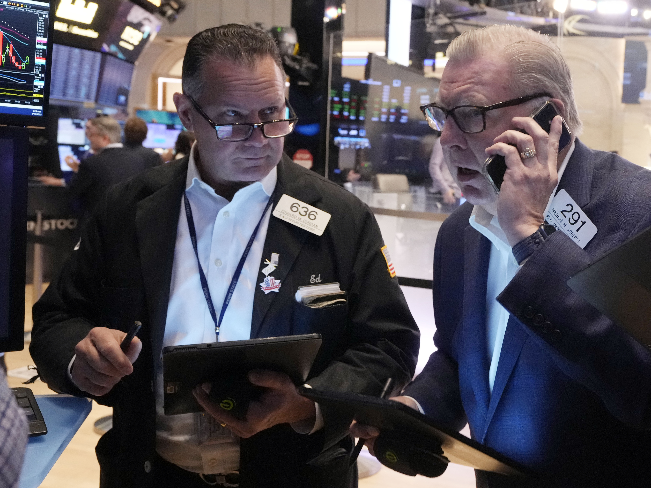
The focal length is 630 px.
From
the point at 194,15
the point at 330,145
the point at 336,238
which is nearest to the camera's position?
the point at 336,238

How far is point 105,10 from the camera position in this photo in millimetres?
6689

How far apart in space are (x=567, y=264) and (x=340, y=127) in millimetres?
4133

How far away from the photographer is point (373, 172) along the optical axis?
5146 millimetres

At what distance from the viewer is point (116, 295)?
5.58 ft

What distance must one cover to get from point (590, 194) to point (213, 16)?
10.4 m

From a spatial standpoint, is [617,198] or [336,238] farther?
[336,238]

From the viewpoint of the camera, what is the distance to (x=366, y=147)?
5134 mm

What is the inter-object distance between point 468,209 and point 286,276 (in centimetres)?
53

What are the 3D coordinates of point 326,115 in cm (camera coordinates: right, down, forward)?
(1, -105, 515)

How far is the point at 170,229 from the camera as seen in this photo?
1.73 metres

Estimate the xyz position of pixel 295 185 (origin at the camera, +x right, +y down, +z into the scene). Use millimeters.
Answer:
(-87, -168, 1800)

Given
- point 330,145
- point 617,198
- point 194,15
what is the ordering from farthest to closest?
1. point 194,15
2. point 330,145
3. point 617,198

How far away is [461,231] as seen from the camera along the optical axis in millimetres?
1672

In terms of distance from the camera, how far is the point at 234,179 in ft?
5.75

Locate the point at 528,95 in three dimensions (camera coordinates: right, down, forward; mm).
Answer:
(460, -338, 1424)

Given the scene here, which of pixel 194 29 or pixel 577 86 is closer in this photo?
pixel 577 86

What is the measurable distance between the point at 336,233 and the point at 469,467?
2.62m

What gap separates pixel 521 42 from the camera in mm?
1448

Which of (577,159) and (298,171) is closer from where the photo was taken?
(577,159)

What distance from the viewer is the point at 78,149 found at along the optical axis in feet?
27.1

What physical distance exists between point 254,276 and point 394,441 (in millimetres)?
576

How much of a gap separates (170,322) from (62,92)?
6.87 m
